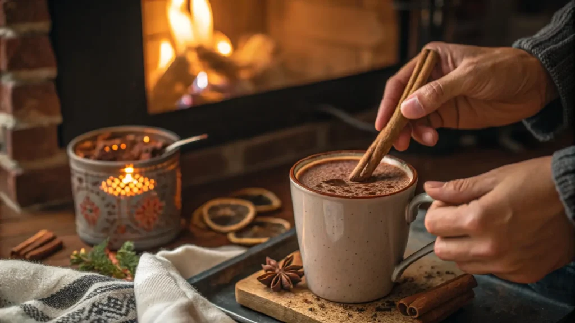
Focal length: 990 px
(1) Next, the distance between the wooden coaster @ (337, 312) and the cinnamon stick @ (394, 120). I need it in cm.
Solution: 15.5 centimeters
(2) Next, the distance between the patterned ceramic jar @ (127, 193) and the ceramic mug @ (354, 234). I need it in cm.
Solution: 25.3 centimeters
(3) Next, the distance between the point at (223, 107) and the evergreen sprig @ (106, 261). I need it in cm.
Solution: 29.8 centimeters
(4) Next, the distance between the point at (81, 174) and the point at (355, 224). I need it in cm.
Solution: 28.7 centimeters
(5) quick q: the patterned ceramic jar farther from cam than the ceramic mug @ (354, 234)?
Solution: yes
(6) What distance is the evergreen sprig from the camera at (cm)?
Solution: 81.7 centimeters
(7) Please tell me whether the wooden coaster or the point at (223, 107) is farther from the camera.
Solution: the point at (223, 107)
